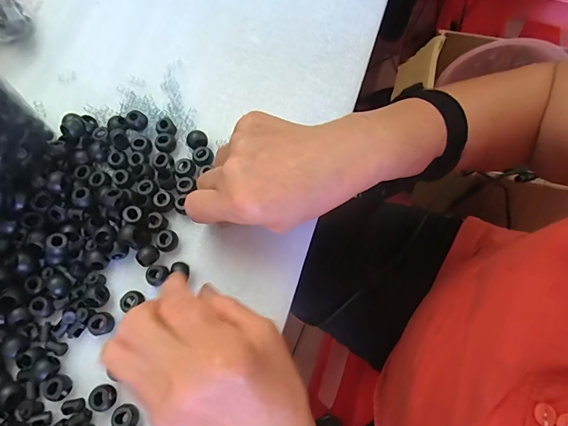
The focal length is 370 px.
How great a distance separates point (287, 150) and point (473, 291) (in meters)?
0.198

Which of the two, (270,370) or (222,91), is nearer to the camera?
(270,370)

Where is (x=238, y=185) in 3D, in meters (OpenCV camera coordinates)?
(-0.029, -0.017, 0.242)

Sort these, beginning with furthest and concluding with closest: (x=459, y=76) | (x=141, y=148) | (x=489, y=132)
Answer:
(x=459, y=76) → (x=141, y=148) → (x=489, y=132)

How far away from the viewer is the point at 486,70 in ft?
1.963

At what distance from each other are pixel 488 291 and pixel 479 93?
15.8 centimetres

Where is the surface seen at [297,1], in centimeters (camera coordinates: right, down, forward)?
(1.3, -20.3, 36.2)

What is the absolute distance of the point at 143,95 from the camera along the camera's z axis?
35.9cm

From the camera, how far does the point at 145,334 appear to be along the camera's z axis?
0.711ft

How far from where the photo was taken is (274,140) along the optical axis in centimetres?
25.6

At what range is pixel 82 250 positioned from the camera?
30.7 cm

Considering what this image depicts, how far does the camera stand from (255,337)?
0.226m

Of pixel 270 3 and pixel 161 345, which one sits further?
pixel 270 3

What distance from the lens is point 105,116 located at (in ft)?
1.160

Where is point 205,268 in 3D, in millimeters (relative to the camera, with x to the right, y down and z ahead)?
(-63, 45, 306)

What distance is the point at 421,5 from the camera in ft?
3.490

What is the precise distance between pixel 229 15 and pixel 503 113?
0.268 m

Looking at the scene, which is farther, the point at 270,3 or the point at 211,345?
the point at 270,3

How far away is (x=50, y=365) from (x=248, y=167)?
0.670ft

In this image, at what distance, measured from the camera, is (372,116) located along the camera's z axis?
26.9cm

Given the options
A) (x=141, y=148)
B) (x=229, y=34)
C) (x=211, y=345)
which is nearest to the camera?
(x=211, y=345)

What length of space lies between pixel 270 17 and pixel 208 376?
12.79 inches

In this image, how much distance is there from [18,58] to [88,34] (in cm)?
6.9
